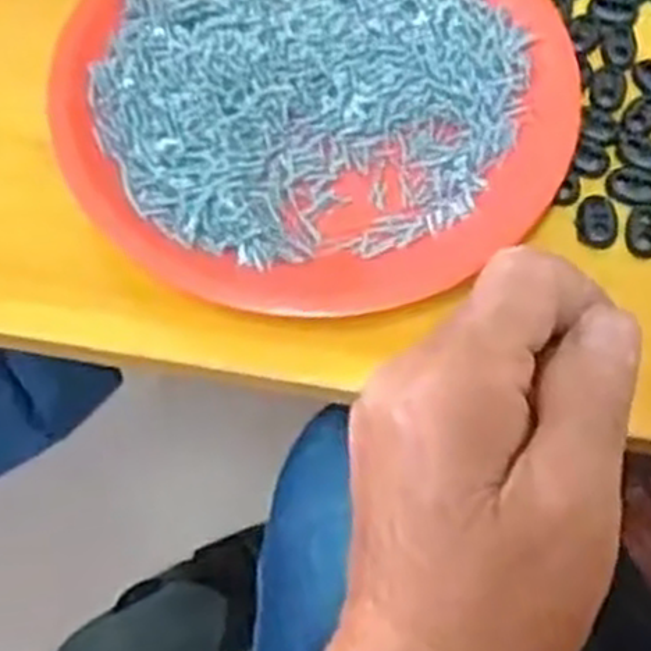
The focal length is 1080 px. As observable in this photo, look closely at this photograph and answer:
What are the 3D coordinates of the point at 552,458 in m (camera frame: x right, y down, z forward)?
(0.051, 0.030, 0.241)

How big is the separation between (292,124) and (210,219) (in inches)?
2.05

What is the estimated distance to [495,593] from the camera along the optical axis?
0.785 ft

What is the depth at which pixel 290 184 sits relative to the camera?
0.41 metres

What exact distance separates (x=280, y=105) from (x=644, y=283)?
0.15 m

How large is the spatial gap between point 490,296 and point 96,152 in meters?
0.20

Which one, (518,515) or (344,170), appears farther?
(344,170)

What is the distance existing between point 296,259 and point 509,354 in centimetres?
16.1

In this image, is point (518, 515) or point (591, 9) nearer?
point (518, 515)

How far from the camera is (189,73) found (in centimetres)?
41.9

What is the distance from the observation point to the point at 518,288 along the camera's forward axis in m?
0.26

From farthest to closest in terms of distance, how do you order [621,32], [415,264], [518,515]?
[621,32] → [415,264] → [518,515]

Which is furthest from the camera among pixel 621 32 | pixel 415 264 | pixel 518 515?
pixel 621 32

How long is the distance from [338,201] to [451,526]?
194 millimetres

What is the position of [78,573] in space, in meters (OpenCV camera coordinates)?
(-0.189, 0.191, 0.858)

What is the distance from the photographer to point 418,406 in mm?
251

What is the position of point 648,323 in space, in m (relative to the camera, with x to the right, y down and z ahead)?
(0.121, -0.001, 0.397)

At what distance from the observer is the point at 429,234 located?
0.40 metres

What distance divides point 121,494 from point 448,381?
2.179 ft

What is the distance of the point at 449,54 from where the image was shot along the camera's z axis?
42.4 centimetres

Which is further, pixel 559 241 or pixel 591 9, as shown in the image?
pixel 591 9

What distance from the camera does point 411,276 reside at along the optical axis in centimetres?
39.4

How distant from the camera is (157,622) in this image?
2.639ft
